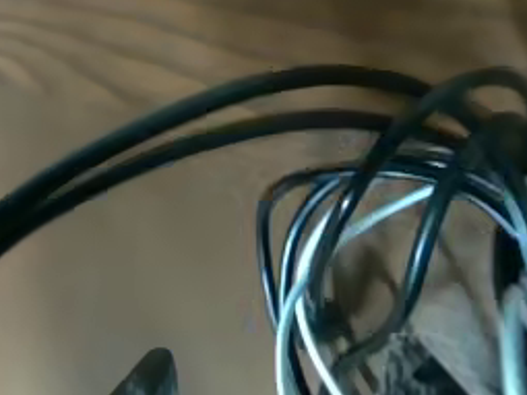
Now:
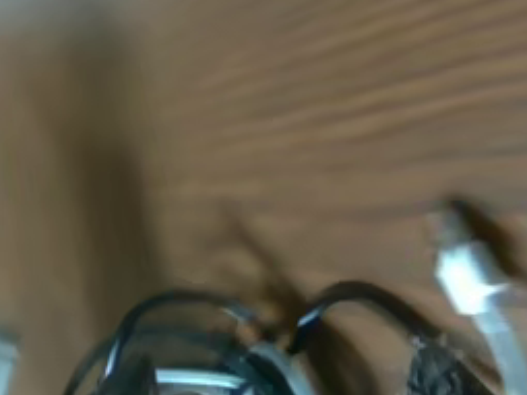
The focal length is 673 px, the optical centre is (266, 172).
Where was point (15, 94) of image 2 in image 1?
out of view
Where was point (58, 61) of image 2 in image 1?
out of view
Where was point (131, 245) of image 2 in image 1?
out of view
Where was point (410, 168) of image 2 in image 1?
out of view
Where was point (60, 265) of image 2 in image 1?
[164, 34]
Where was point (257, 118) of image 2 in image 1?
out of view
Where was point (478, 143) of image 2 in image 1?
out of view
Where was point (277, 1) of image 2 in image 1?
out of view
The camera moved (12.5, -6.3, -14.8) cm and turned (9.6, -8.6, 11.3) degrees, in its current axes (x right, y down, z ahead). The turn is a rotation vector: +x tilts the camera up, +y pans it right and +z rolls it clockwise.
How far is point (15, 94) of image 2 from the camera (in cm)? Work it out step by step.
Match in image 1: out of view, so can't triangulate
Estimated depth ≈ 44.2 cm
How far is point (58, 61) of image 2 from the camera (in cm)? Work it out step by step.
Match in image 1: out of view, so can't triangulate
Estimated depth ≈ 37.7 cm
